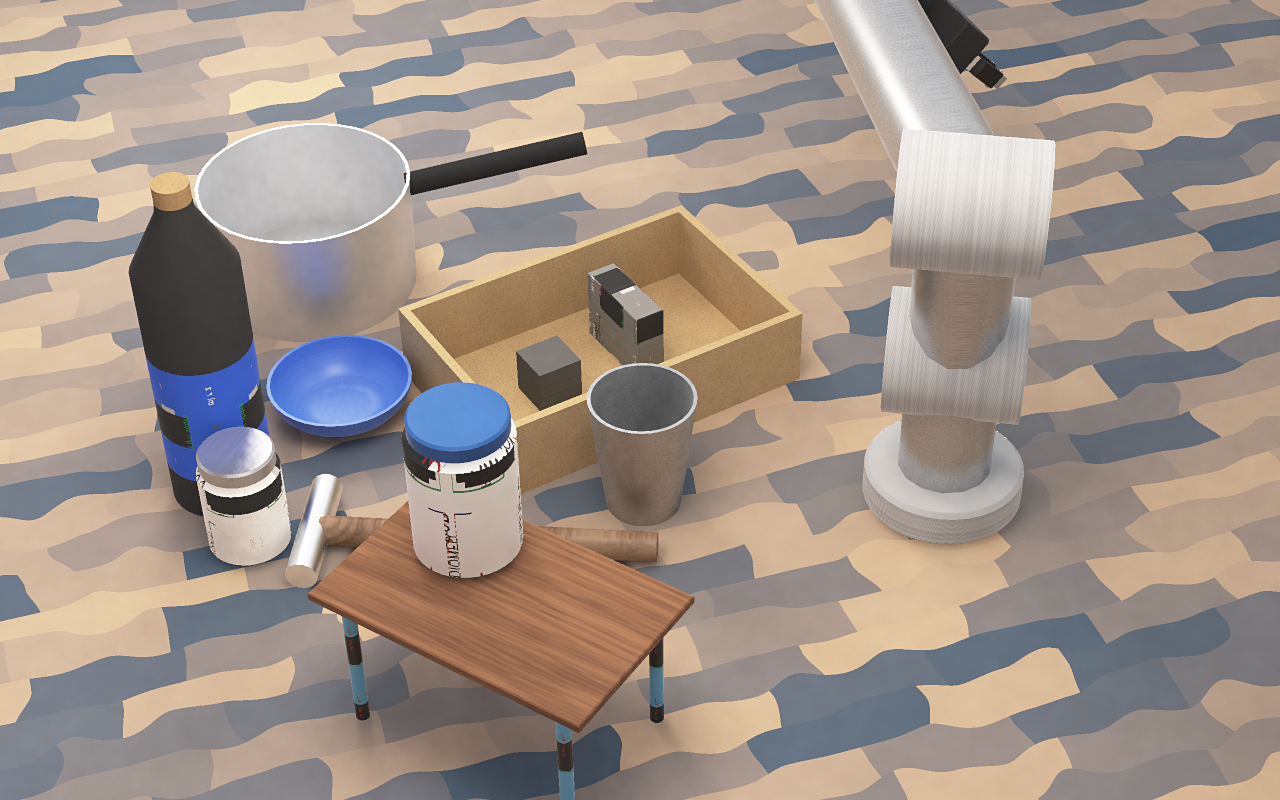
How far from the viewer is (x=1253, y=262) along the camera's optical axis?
2079 mm

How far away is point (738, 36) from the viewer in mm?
2422

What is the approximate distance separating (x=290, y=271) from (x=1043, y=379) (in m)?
0.690

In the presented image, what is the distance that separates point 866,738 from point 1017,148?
17.90 inches

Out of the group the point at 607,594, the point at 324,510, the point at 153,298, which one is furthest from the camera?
the point at 324,510

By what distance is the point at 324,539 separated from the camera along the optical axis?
1.769 m

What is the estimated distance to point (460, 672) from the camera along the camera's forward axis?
4.940ft

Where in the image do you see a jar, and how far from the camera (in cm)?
(462, 480), 150.3 cm

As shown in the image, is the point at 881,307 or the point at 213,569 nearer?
the point at 213,569

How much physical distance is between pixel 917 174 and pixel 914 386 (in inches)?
8.64

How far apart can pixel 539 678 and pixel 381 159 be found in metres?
0.741

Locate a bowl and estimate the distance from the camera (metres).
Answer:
(339, 385), 1.946 metres

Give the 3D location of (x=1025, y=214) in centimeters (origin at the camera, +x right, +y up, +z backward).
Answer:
(27.5, 13.2, -152.8)

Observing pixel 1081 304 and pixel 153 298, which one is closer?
pixel 153 298

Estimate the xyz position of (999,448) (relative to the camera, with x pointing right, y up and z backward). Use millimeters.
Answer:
(305, -41, -1821)

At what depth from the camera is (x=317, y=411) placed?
1.918 m

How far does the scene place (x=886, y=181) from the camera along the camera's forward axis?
2195 mm

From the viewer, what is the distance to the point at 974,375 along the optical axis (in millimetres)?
1685

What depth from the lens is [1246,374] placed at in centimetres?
194.8
